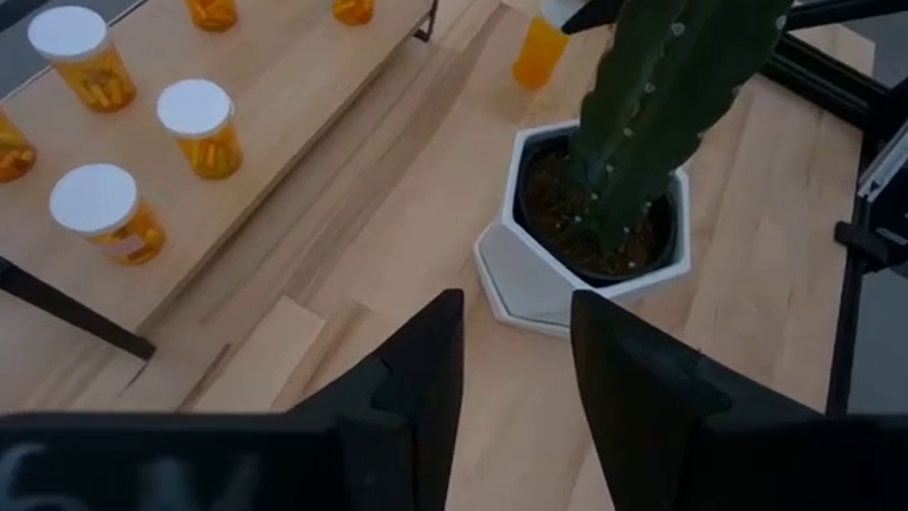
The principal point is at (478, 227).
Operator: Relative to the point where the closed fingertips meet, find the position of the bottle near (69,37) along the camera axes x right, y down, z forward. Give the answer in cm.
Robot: (-28.5, -14.7, 23.7)
